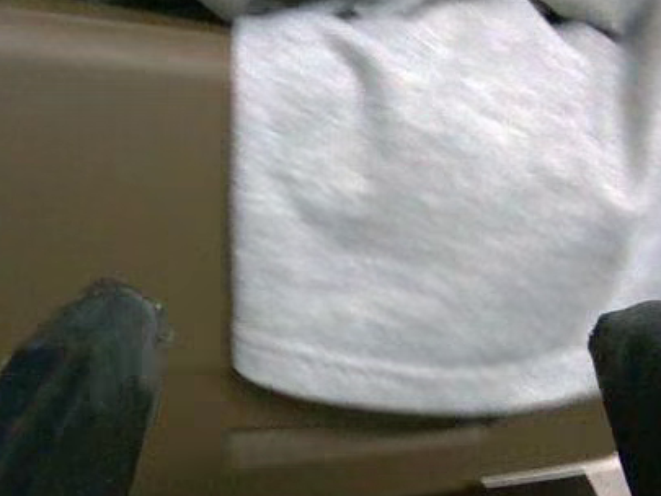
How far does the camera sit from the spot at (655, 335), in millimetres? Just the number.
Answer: 85
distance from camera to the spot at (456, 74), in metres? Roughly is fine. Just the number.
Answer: 0.21
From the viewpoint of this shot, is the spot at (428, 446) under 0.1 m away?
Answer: Nope.
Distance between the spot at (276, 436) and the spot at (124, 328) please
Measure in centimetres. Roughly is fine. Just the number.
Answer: 18
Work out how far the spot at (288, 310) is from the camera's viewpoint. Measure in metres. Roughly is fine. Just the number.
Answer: 0.21
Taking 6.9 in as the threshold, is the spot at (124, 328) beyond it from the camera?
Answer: Nope.
